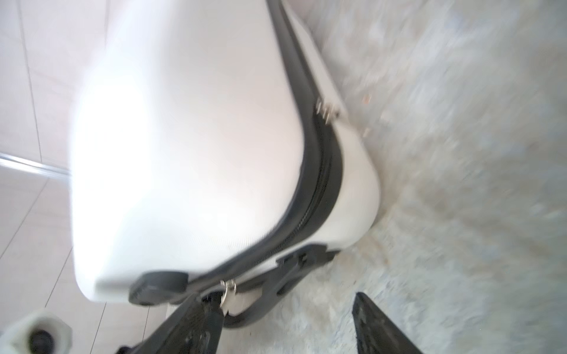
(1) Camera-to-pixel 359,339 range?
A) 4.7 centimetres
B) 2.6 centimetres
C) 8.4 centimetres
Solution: C) 8.4 centimetres
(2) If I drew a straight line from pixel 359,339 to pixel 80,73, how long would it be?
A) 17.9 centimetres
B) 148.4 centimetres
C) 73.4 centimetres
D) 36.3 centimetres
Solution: C) 73.4 centimetres
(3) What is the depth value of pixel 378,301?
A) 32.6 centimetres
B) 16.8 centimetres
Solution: B) 16.8 centimetres
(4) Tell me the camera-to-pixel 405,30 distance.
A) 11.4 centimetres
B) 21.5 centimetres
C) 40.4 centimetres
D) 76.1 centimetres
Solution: B) 21.5 centimetres
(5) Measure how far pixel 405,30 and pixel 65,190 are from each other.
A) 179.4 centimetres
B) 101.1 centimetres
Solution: B) 101.1 centimetres
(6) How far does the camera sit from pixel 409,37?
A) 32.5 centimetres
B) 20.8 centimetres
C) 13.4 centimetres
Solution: B) 20.8 centimetres
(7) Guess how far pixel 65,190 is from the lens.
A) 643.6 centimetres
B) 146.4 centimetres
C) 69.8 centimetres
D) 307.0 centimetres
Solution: C) 69.8 centimetres
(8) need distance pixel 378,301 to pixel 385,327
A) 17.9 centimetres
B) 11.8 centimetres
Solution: B) 11.8 centimetres
